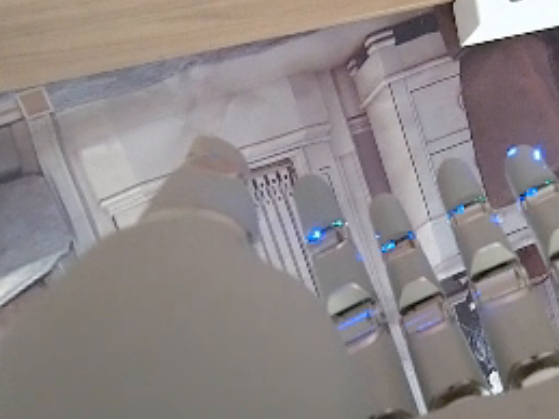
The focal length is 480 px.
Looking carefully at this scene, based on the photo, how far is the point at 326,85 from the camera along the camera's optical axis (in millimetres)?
560

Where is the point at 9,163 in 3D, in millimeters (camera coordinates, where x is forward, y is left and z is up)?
(562, 257, 37)

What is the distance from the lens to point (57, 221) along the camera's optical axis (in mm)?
557

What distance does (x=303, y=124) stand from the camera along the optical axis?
1.826 ft

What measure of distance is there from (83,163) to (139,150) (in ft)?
0.180

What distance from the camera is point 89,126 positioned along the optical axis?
56.0 cm

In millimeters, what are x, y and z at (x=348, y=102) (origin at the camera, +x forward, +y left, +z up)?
(558, -82, 110)

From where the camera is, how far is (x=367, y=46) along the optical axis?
554mm

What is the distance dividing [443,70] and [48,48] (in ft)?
1.259

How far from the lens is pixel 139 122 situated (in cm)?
55.8

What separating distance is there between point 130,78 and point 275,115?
14.6cm

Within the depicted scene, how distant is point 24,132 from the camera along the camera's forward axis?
565 mm

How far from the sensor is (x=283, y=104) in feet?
1.832

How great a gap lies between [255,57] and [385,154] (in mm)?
168

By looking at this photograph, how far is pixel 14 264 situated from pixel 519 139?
1.846 ft

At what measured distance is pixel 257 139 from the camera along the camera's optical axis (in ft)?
1.829

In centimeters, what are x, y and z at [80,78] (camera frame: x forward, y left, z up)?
(56.1, 18.9, 11.6)

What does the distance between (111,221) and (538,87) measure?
0.506 metres
